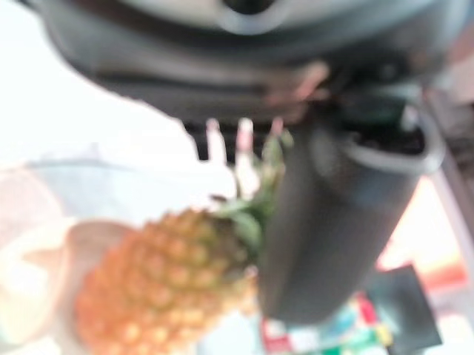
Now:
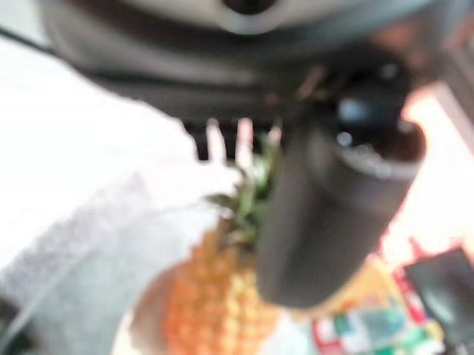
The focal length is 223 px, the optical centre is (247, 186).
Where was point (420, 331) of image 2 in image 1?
[369, 333]
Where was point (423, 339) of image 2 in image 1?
[371, 342]
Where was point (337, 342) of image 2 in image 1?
[285, 339]
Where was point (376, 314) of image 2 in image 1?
hidden
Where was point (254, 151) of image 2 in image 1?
moved
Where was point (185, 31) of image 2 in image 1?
on the gripper
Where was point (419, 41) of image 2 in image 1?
on the gripper
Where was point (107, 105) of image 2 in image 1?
hidden
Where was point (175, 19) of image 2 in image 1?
on the gripper
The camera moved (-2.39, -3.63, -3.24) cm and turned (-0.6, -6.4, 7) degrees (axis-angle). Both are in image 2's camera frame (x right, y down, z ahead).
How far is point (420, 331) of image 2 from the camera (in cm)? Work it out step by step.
Match in image 1: (369, 333)
Lens distortion: small
Corrected for the turn = (369, 333) rotated by (0.6, 6.4, -7) degrees = (421, 322)
Disparity in y = 322 - 331 = -9 px, too small to triangulate
Depth ≈ 38.4 cm
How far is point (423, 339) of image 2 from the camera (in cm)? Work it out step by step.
Match in image 1: (371, 342)
Lens distortion: small
Corrected for the turn = (371, 342) rotated by (0.6, 6.4, -7) degrees = (425, 332)
Disparity in y = 332 - 339 = -7 px, too small to triangulate
Depth ≈ 38.5 cm
